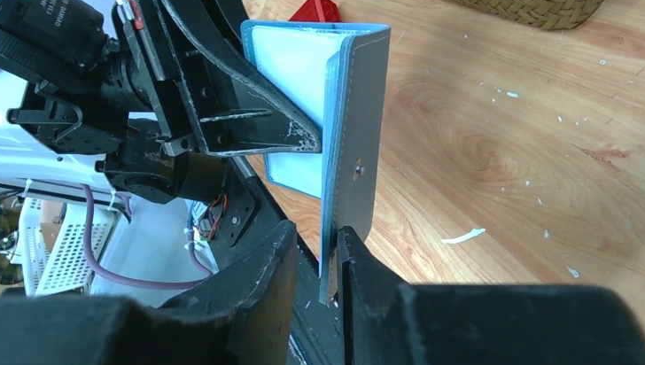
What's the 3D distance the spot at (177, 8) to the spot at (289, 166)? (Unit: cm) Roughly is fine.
10
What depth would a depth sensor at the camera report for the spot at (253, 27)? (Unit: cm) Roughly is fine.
21
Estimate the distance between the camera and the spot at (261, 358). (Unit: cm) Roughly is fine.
8
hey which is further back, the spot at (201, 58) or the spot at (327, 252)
spot at (201, 58)
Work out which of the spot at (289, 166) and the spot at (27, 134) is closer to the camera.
spot at (289, 166)
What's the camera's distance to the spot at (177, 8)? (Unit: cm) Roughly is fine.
20
